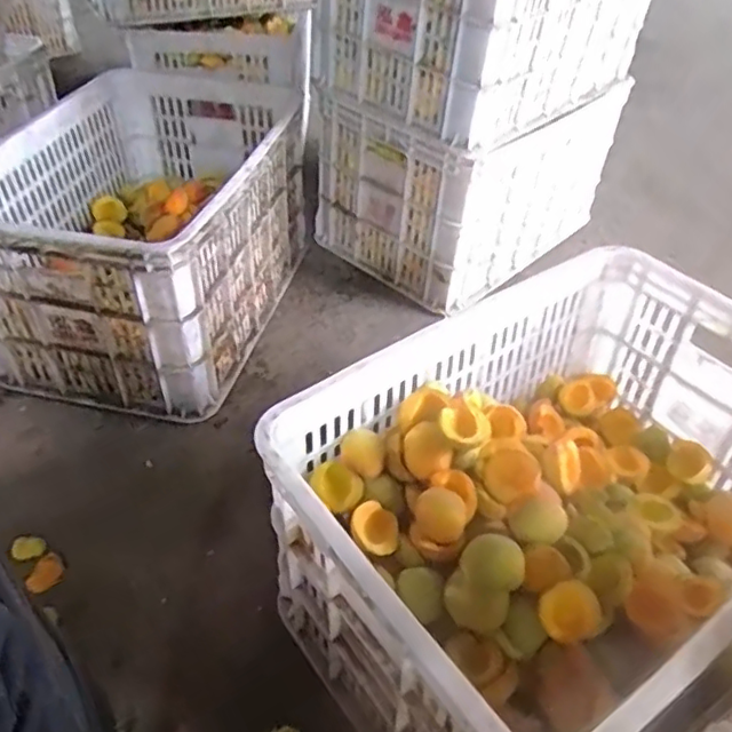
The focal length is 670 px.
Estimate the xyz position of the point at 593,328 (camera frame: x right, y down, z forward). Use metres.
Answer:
(0.283, -0.046, 0.835)

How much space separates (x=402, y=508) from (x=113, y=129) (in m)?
0.92

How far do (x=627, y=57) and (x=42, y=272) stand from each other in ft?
3.19

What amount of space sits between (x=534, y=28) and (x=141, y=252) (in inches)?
22.81

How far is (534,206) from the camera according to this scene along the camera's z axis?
114.2 cm

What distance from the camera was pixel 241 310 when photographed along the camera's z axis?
1.01 meters

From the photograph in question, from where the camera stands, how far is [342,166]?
1.13 metres

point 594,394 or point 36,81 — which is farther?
point 36,81

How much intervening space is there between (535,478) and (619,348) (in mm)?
299

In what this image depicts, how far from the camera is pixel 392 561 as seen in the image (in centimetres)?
60.5

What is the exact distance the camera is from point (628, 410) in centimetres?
84.8

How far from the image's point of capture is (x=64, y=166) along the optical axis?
108.9cm

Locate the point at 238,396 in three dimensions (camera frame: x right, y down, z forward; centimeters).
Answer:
(-19.3, 4.6, 101.5)

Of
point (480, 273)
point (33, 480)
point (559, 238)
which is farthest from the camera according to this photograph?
point (559, 238)

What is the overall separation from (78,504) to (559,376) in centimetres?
71.9

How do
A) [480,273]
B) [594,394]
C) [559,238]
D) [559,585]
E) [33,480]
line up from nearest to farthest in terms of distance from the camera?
[559,585], [594,394], [33,480], [480,273], [559,238]

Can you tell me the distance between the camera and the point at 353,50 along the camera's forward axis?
0.99m

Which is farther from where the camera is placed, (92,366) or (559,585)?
(92,366)

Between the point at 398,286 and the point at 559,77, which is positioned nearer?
the point at 559,77

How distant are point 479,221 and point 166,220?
528 mm

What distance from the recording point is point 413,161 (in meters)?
0.99

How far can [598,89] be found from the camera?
43.40 inches

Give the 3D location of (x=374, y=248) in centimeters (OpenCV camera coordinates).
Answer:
(1.5, -21.1, 120.6)
